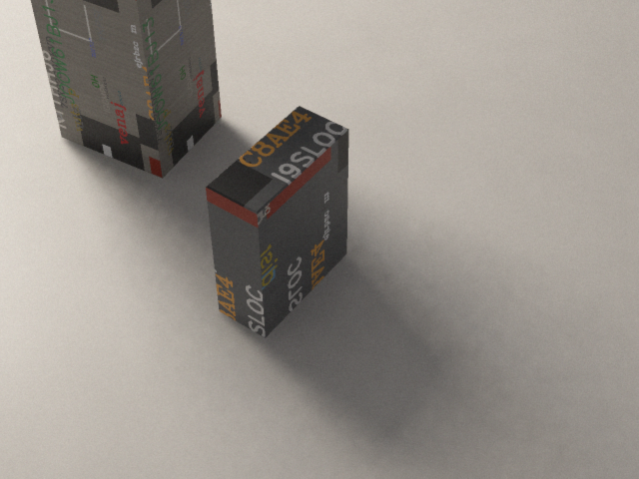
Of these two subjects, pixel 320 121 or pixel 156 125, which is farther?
pixel 156 125

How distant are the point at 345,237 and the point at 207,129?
0.128 metres

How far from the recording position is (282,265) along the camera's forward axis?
0.548m

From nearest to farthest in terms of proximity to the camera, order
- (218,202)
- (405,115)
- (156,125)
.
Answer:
(218,202), (156,125), (405,115)

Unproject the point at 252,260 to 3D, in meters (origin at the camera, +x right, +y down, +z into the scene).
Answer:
(-0.031, 0.010, 0.531)

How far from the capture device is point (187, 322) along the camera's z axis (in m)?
0.576

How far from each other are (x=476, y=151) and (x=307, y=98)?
0.110m

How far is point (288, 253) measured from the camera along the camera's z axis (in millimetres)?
547

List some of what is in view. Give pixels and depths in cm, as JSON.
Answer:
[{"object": "box", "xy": [280, 219], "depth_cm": 52.4}]

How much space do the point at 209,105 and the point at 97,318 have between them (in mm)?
155

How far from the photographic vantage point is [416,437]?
0.528 m

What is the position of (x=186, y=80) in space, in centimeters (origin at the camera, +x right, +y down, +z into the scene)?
(-7.4, -8.8, 63.1)

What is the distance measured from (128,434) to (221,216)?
0.111 m

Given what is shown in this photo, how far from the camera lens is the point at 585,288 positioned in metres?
0.590

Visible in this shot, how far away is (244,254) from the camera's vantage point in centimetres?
53.2

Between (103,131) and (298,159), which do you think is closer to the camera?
(298,159)

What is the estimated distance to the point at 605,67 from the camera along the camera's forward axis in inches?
28.18

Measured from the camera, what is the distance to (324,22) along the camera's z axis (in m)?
0.750
